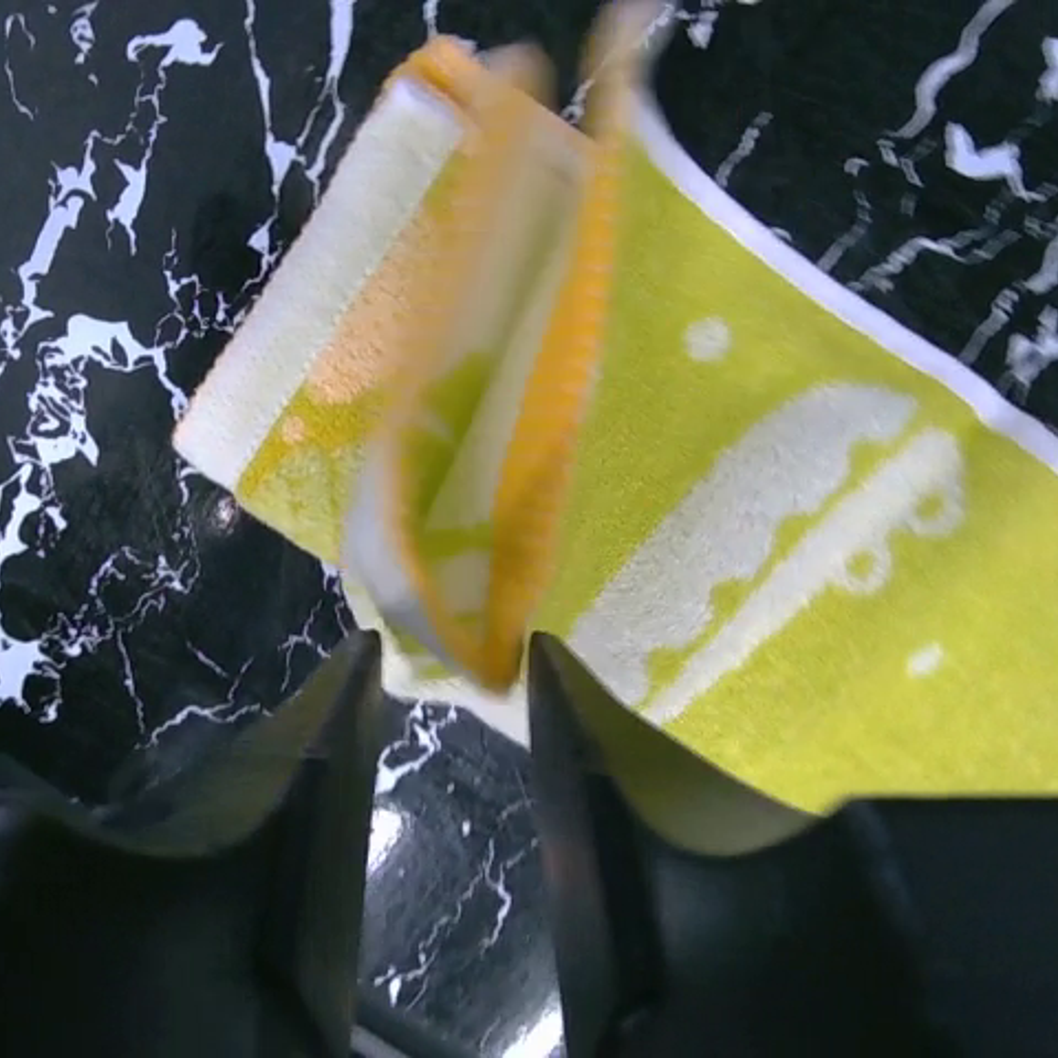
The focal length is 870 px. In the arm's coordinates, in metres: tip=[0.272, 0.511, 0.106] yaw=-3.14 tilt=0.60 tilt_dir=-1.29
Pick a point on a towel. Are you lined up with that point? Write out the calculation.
Towel: pixel (534, 386)
Where the gripper would land if lowered vertically: (495, 561)
Gap right in the picture ~ 0.006 m
Gap up in the picture ~ 0.037 m
Picture right, in the arm's axes = (cos(yaw), sin(yaw)) = (cos(-3.14), sin(-3.14)) = (-1.000, -0.002)
Picture up, in the arm's axes = (-sin(yaw), cos(yaw)) = (0.002, -1.000)
Move = gap right * picture right + gap up * picture up = 0.006 * (-1.000, -0.002) + 0.037 * (0.002, -1.000) = (-0.006, -0.037) m
Target = tip + move = (0.272, 0.511) + (-0.006, -0.037) = (0.266, 0.474) m
Length of the move = sqrt((-0.006)**2 + (-0.037)**2) = 0.037 m
Lined up (within 0.02 m)? 0.037 >= 0.02, so no
